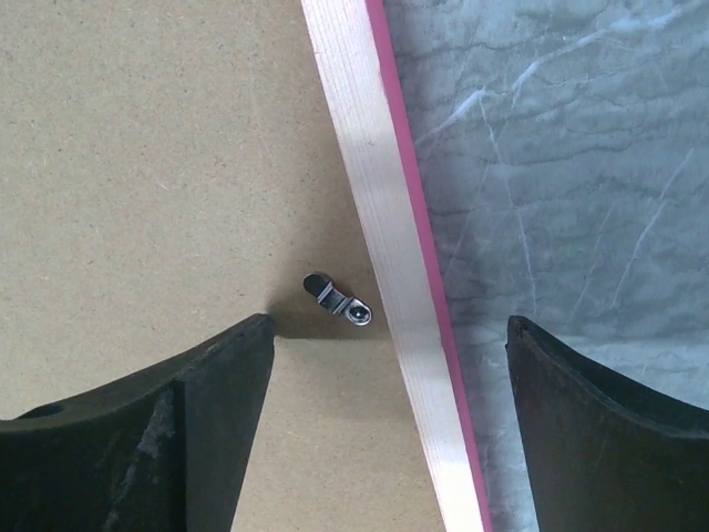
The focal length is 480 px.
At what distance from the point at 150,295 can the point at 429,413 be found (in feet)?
0.348

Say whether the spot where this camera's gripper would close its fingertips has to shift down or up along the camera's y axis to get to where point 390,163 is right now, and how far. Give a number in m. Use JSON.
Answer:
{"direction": "up", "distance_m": 0.045}

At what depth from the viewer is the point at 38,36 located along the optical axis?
0.145 m

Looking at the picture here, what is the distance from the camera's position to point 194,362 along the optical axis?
0.344 feet

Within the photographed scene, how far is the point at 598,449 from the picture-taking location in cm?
7.3

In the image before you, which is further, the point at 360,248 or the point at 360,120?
the point at 360,248

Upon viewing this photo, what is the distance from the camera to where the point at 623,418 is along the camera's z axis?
0.219ft

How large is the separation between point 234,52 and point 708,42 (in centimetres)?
11.8

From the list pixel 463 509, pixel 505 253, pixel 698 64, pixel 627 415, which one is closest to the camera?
pixel 627 415

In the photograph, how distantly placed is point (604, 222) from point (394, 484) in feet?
0.440

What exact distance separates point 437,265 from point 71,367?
15.8 centimetres

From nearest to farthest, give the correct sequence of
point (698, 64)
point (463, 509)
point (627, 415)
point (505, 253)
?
point (627, 415) → point (698, 64) → point (505, 253) → point (463, 509)

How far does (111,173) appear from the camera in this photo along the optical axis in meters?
0.159

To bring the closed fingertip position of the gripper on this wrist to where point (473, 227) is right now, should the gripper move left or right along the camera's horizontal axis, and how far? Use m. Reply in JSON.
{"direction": "right", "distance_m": 0.025}

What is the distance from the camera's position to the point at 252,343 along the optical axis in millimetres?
132

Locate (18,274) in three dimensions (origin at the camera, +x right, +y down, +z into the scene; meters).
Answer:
(-0.123, 0.003, 0.190)

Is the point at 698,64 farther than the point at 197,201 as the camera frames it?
No

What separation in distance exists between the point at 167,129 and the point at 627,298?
146mm

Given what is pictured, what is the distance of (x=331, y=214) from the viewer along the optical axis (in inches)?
5.74

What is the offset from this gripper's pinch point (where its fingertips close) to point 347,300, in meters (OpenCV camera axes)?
(-0.013, -0.007, 0.008)

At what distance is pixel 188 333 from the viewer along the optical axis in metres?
0.183

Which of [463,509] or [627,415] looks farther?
[463,509]

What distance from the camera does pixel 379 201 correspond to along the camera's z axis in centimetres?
13.0

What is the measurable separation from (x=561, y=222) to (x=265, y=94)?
9.0 centimetres

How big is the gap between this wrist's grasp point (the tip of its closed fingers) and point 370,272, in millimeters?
17

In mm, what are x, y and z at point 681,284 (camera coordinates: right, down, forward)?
(96, 5, 130)

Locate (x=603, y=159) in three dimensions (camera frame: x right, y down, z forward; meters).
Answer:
(0.066, -0.028, 0.121)
